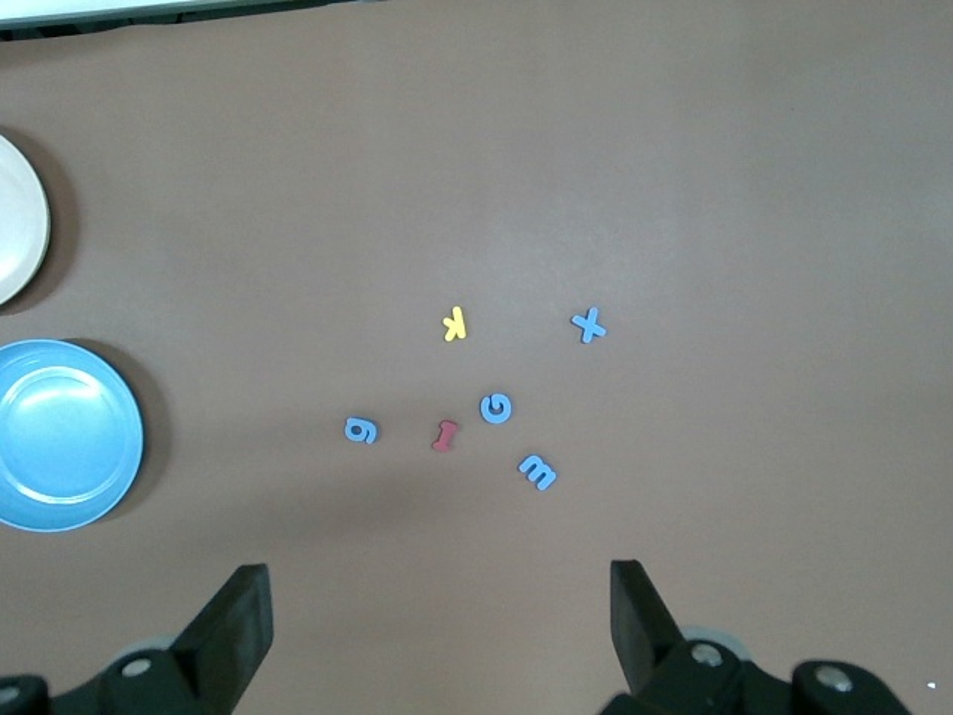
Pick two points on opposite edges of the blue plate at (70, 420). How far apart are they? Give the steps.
Physical size ≈ 18.9 cm
Opposite edges: (71, 344), (71, 528)
Size in the image = 528 - 344 = 184 px
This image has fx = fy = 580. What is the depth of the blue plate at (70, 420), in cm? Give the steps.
Distance = focal length · physical size / size in the image = 580 · 18.9 / 184 = 59.6 cm
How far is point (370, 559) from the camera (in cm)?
61.7
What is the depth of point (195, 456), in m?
0.609
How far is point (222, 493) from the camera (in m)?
0.611
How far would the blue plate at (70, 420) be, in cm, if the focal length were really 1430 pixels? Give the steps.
Distance = focal length · physical size / size in the image = 1430 · 18.9 / 184 = 146.9 cm
